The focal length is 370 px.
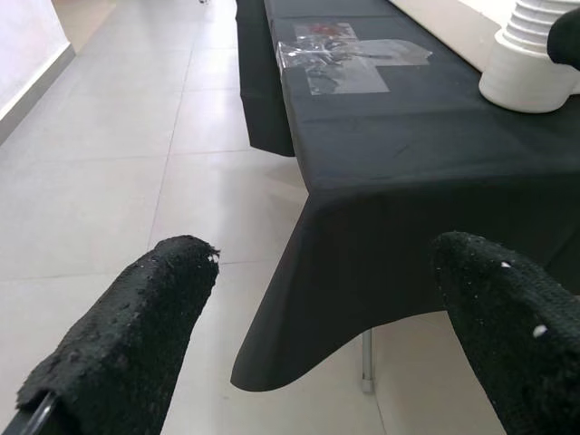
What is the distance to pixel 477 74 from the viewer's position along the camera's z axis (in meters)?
0.312

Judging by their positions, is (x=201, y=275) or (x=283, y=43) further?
(x=283, y=43)

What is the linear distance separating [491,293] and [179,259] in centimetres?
6.6

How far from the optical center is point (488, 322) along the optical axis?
7.5cm

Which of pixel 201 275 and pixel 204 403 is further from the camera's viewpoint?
pixel 204 403

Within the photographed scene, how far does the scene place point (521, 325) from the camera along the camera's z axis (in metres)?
0.065

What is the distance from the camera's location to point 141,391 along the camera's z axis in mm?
63

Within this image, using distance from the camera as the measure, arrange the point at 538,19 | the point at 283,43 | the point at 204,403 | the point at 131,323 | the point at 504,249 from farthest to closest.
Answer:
1. the point at 204,403
2. the point at 283,43
3. the point at 538,19
4. the point at 504,249
5. the point at 131,323

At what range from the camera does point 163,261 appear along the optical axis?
0.256 feet

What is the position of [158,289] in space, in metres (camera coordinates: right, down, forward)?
(-0.026, 0.014, 0.071)

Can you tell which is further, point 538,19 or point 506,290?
point 538,19

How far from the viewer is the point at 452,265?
0.088 m

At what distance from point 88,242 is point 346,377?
0.823 meters

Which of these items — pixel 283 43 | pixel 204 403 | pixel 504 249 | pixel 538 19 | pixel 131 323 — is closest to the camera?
pixel 131 323

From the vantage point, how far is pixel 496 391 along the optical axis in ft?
0.237

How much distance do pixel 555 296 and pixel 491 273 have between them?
12mm

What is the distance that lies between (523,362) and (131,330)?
6.9 cm

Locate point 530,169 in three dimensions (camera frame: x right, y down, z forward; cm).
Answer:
(14.7, -3.0, 22.5)

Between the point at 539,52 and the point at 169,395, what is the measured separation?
28.4 cm

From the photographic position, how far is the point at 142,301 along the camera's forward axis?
0.066 metres

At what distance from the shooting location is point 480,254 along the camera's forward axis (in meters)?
0.081

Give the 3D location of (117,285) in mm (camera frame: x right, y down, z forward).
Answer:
(-34, 13, 70)

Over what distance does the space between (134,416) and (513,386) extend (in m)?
0.068
